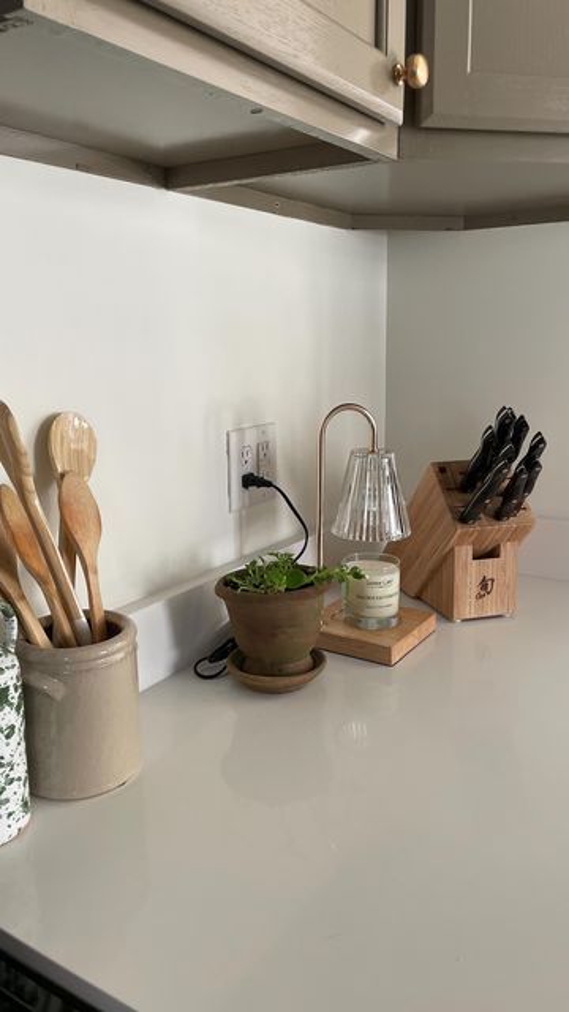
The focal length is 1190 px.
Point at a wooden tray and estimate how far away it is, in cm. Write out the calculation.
Position in the image: (375, 638)
Endpoints: (318, 638), (433, 631)
Size in pixels = √((433 - 318)² + (638 - 631)²) = 115 px
Physical size ≈ 14.7 cm
Depth = focal length · physical size / size in pixels = 1190 · 14.7 / 115 = 152.1 cm
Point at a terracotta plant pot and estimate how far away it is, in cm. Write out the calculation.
Position in the image: (275, 628)
Endpoints: (215, 592), (315, 642)
Size in pixels = √((315 - 215)² + (642 - 592)²) = 112 px
Physical size ≈ 12.9 cm
Depth = focal length · physical size / size in pixels = 1190 · 12.9 / 112 = 137.1 cm
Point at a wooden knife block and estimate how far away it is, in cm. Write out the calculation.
Position in the image: (459, 549)
Endpoints: (425, 472), (489, 615)
Size in pixels = √((489 - 425)² + (615 - 472)²) = 157 px
Physical size ≈ 21.7 cm
Depth = focal length · physical size / size in pixels = 1190 · 21.7 / 157 = 164.5 cm
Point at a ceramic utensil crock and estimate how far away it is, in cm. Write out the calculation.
Position in the image: (82, 713)
Endpoints: (70, 799), (106, 612)
Size in pixels = √((106 - 70)² + (799 - 612)²) = 190 px
Physical size ≈ 18.6 cm
Depth = focal length · physical size / size in pixels = 1190 · 18.6 / 190 = 116.5 cm
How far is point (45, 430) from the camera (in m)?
1.29
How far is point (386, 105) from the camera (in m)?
1.24
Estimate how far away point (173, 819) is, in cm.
116.2
